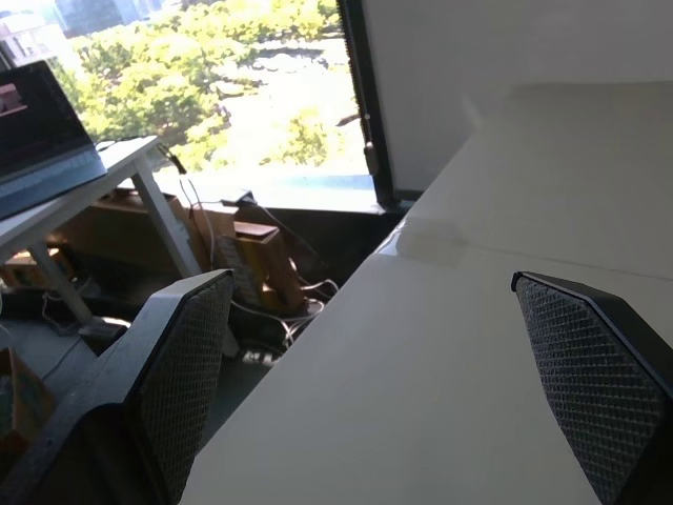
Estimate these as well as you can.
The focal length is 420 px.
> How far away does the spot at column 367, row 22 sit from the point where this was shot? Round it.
It's roughly 81 cm from the lens.
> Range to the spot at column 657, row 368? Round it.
Estimated at 6 cm.
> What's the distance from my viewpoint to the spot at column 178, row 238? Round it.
101 cm from the camera.
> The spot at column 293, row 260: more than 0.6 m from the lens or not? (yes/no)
yes
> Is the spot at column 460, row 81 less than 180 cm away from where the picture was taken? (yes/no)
yes
